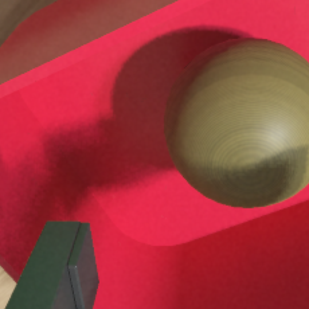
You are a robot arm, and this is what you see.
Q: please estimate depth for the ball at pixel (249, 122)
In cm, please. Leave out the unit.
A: 18.9
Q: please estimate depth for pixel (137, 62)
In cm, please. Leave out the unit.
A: 24.9
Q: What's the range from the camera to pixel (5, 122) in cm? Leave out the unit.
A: 24.5
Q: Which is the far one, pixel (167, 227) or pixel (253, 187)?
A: pixel (167, 227)
